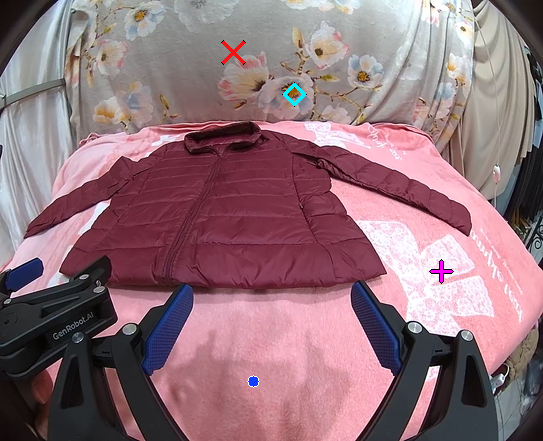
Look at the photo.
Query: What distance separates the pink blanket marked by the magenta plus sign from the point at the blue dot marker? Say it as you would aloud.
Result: Thirty centimetres.
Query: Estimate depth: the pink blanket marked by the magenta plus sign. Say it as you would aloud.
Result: Twenty-four centimetres.
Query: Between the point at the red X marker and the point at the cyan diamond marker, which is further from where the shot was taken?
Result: The point at the cyan diamond marker.
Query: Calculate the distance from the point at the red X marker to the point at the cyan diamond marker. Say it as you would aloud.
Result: Twenty-eight centimetres.
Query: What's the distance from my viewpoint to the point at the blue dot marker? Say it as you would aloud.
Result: Sixteen centimetres.
